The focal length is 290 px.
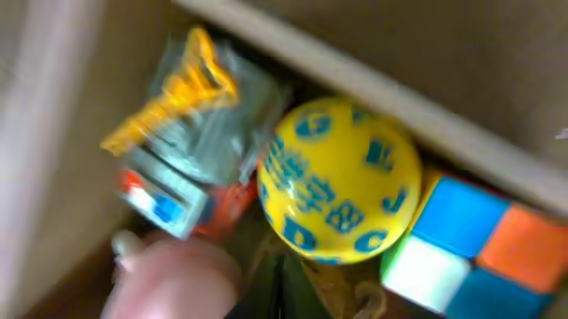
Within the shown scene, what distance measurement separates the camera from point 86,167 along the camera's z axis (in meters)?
0.116

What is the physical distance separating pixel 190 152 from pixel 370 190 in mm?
67

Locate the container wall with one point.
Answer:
(356,75)

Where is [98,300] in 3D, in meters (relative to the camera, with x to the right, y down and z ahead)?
(-0.113, 0.088, 0.176)

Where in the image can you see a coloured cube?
[469,244]

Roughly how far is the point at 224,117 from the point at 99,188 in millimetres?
73

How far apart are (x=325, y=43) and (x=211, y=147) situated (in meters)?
0.090

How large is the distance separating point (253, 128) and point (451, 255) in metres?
0.086

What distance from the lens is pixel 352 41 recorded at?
0.497 ft

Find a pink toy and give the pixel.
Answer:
[173, 279]

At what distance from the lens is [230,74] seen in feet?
0.322

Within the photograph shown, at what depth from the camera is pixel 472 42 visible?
0.446 feet

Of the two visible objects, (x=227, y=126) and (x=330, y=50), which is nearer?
(x=227, y=126)

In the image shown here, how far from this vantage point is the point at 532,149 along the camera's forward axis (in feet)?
0.442

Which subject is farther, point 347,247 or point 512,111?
point 512,111

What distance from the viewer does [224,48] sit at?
0.317 feet

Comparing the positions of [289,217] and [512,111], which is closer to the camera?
[289,217]

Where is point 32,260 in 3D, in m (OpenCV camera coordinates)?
(-0.104, 0.043, 0.119)

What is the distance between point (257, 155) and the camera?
11.2 cm

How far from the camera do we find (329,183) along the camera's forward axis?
3.86 inches
